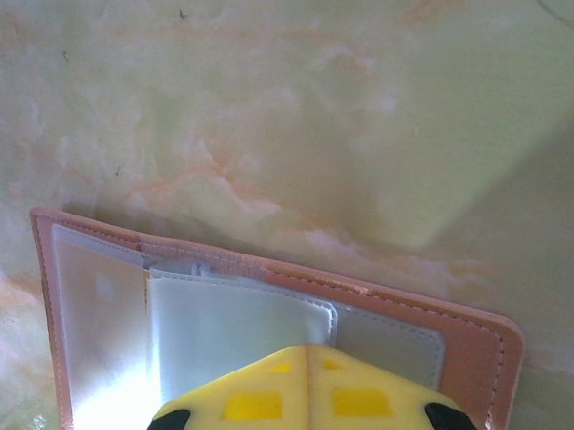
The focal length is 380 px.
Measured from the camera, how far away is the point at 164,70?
0.107 meters

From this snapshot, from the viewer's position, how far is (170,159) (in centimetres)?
11.2

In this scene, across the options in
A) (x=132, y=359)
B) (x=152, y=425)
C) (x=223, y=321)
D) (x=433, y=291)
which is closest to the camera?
(x=152, y=425)

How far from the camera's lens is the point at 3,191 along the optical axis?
164mm

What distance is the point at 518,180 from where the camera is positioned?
0.226 ft

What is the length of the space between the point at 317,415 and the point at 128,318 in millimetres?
83

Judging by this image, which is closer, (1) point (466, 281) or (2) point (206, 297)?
(1) point (466, 281)

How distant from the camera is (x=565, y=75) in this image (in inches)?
2.46

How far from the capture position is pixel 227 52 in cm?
9.5

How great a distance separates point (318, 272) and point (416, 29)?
57mm

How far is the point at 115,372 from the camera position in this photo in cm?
13.3

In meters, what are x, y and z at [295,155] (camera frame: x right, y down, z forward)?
(0.002, -0.014, 0.091)

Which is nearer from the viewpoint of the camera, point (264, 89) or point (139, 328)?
point (264, 89)

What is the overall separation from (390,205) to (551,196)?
0.029m

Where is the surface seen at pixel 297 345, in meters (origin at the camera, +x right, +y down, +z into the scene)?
(0.002, 0.030, 0.088)

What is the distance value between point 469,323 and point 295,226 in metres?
0.044

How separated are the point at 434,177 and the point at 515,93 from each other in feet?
0.068

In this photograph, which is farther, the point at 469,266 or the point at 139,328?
the point at 139,328

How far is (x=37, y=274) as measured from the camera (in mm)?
163

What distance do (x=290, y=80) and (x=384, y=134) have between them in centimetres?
2.6

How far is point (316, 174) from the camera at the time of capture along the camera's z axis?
0.293 feet

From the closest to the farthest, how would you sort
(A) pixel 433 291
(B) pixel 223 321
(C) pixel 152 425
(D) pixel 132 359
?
1. (C) pixel 152 425
2. (A) pixel 433 291
3. (B) pixel 223 321
4. (D) pixel 132 359

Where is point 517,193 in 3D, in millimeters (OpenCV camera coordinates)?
(43, -4, 69)
